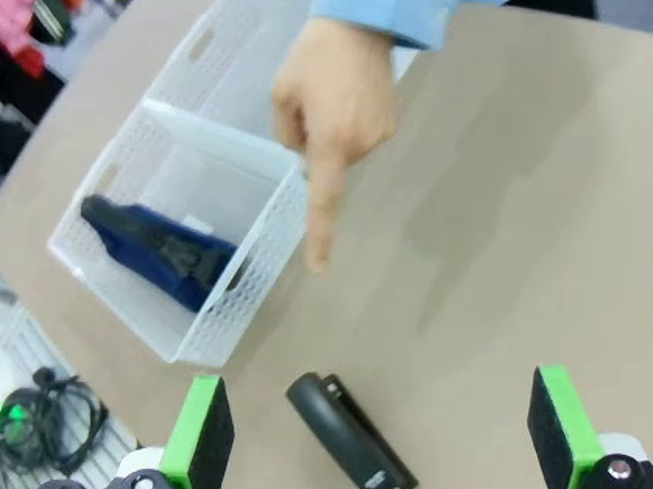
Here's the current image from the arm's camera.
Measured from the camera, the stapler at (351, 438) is 400 mm away.
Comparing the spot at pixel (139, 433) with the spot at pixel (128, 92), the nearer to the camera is the spot at pixel (139, 433).
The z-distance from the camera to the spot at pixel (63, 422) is 806 mm.
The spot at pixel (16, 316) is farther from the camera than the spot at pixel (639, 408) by 636 mm.
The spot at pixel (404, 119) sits 554 mm from the camera.
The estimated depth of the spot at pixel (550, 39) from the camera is 508 mm.
